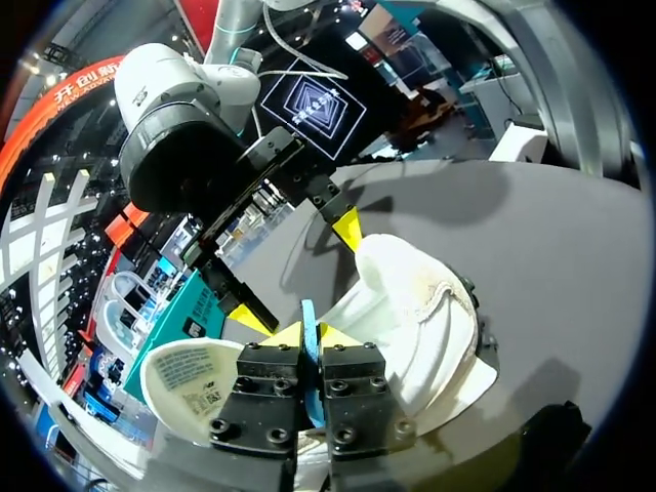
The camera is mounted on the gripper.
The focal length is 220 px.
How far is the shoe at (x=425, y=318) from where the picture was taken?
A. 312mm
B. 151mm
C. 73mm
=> C. 73mm
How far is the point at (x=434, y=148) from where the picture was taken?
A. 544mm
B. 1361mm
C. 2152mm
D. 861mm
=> C. 2152mm
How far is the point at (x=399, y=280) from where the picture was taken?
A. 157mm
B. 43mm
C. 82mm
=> C. 82mm
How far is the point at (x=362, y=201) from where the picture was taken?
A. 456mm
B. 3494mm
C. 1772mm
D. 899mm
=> A. 456mm
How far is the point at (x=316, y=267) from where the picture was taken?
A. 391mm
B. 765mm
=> A. 391mm
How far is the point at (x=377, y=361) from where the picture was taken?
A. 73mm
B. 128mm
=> A. 73mm
